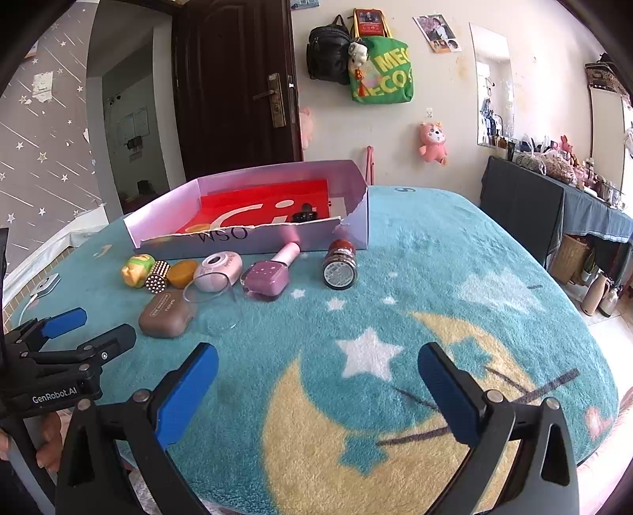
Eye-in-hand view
Operator: quick q: the door at 234,91 farther from cam than the pink nail polish bottle at 270,272? Reply YES or NO.
Robot: YES
Operator: How far away does the teal cloth at 415,278 sit from the point where this was shot?
Robot: Maybe 20.8 cm.
Operator: From where this photo was taken, how far away is point 489,183?
Robot: Roughly 111.3 cm.
Operator: Report the depth value at the red-capped jar at 339,266.
Robot: I'd estimate 19.3 cm.
Operator: Which is farther from the spot the photo was taken from, point 321,109 or point 368,400?
Robot: Point 321,109 is the farther one.
Operator: How far does the camera sit from point 408,384?
Robot: I'd say 12.3 cm.
Operator: Is point 343,152 farther from the camera than point 309,182, or is it the other way around?
Robot: It's point 343,152.
Operator: Is point 268,142 less than 190 cm from the camera? Reply YES or NO.
Robot: YES
